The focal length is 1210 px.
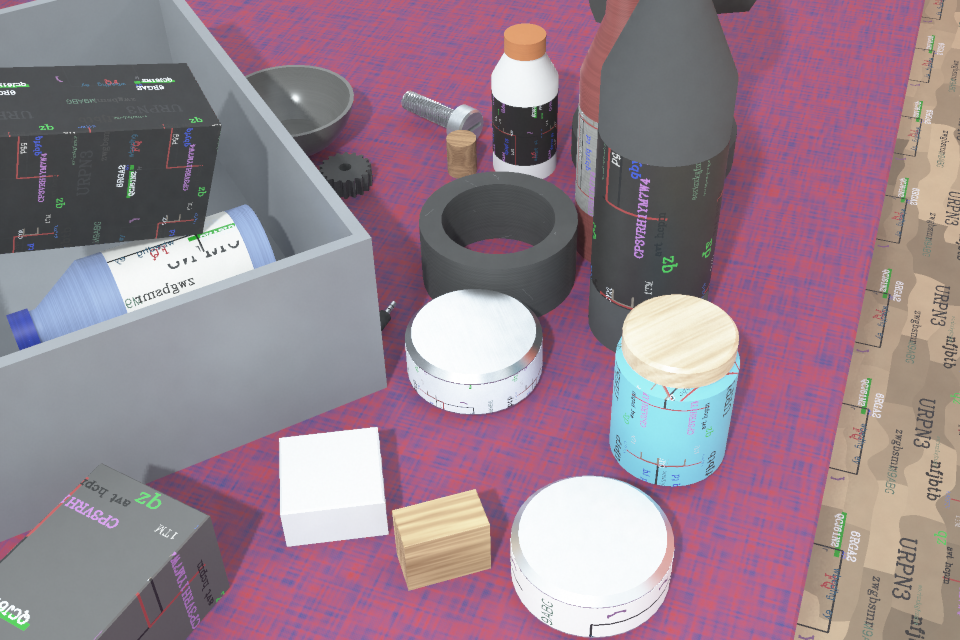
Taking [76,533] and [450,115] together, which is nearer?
[76,533]

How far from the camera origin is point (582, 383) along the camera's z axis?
2.483ft

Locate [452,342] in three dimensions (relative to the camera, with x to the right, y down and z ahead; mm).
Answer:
(-17, 14, 736)

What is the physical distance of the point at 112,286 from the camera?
73.5cm

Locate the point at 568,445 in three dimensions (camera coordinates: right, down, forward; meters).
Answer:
(0.053, 0.075, 0.719)

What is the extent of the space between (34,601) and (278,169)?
321 millimetres

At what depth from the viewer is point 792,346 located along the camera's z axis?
77.7 centimetres

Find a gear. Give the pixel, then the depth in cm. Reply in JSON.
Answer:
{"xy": [347, 174], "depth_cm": 90.1}

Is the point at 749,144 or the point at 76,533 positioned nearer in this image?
the point at 76,533

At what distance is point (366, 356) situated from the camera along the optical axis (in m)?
0.73

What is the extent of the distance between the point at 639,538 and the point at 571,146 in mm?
391

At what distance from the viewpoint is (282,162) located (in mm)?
765

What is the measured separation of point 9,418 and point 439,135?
1.454 ft

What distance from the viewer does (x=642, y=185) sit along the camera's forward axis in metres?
0.68

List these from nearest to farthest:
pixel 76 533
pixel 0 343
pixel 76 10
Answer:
pixel 76 533 < pixel 0 343 < pixel 76 10

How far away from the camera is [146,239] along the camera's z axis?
74.4cm

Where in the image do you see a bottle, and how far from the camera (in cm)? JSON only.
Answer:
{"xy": [525, 104], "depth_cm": 86.8}

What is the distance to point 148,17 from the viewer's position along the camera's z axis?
3.067 ft

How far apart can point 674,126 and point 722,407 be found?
154mm
